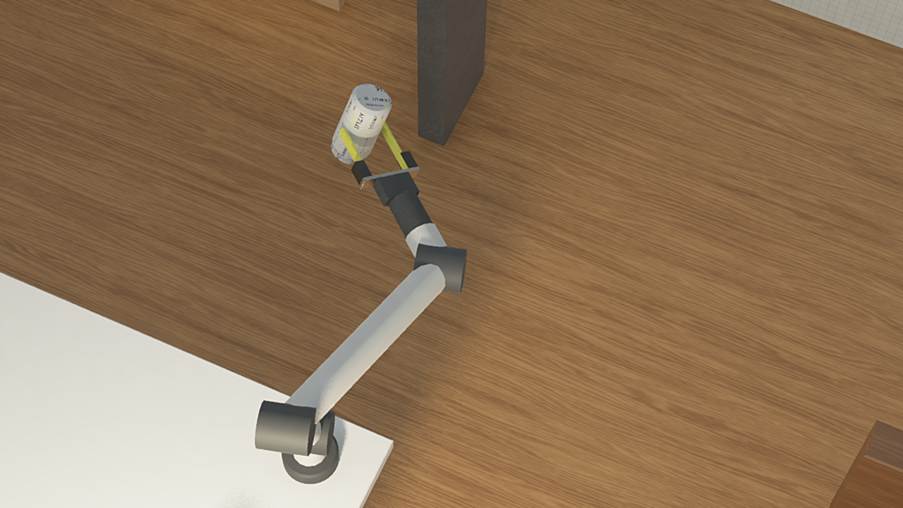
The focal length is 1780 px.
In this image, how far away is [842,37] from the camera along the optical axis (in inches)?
163.80

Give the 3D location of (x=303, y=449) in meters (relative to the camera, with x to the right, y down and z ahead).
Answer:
(-0.215, 0.284, 2.587)

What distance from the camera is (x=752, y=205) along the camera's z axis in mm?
3938

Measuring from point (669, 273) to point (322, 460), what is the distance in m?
1.198

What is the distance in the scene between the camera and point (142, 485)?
292.9 centimetres

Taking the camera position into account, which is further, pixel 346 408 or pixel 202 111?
pixel 202 111

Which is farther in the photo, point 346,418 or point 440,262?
point 346,418

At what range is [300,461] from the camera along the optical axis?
290.3 cm

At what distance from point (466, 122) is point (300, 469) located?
52.42 inches

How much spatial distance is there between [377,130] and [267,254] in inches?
37.58

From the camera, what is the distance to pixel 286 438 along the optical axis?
258.3cm

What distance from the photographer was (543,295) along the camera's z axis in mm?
3825

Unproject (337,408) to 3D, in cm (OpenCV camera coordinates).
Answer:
(-23.6, 32.1, 369.2)

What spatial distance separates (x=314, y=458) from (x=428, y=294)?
0.335 m

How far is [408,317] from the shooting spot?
2.778 meters

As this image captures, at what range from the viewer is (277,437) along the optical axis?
8.477 feet

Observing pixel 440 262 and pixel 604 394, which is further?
pixel 604 394

